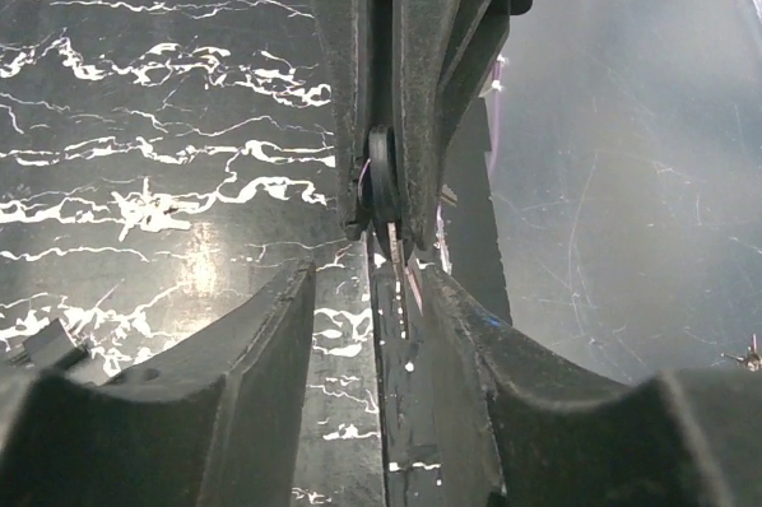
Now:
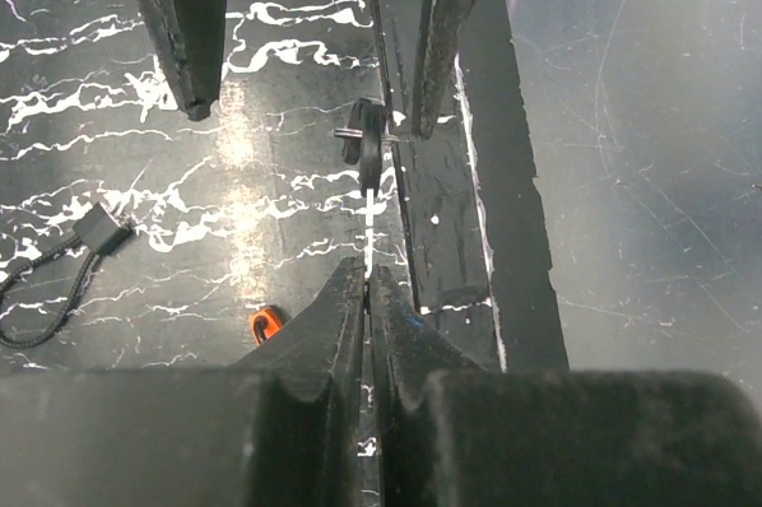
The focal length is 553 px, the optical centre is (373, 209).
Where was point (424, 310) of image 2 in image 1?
[393, 466]
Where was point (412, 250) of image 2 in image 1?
[384, 398]
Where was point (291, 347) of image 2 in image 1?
on the gripper
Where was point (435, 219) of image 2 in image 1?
[409, 366]
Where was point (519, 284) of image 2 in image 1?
hidden
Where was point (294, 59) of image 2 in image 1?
[283, 195]
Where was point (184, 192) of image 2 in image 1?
[151, 316]
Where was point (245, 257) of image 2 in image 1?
hidden
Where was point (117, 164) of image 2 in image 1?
[86, 281]
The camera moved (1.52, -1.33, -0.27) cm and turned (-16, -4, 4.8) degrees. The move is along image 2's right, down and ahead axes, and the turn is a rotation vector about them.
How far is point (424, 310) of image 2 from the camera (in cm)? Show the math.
Match in image 1: (393, 466)
Lens distortion: small
Without the rotation = (393, 466) rotated by (16, 4, -4.8) degrees = (442, 293)
Shift in x = 442 − 424 = 18 px
Pixels from centre = 442 − 373 = 69 px
Depth = (focal length × move right − pixels from centre × move ahead) ÷ shift = (553 × 1.52 − 69 × (-0.27)) ÷ 18 = (840.56 − (-18.63)) ÷ 18 = 859.19 ÷ 18 = 47.7 cm
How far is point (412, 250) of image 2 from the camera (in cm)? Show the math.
Match in image 1: (384, 398)
Lens distortion: small
Without the rotation = (384, 398) rotated by (16, 4, -4.8) degrees = (430, 234)
Shift in x = 430 − 412 = 18 px
Pixels from centre = 430 − 373 = 57 px
Depth = (focal length × move right − pixels from centre × move ahead) ÷ shift = (553 × 1.52 − 57 × (-0.27)) ÷ 18 = (840.56 − (-15.39)) ÷ 18 = 855.95 ÷ 18 = 47.6 cm
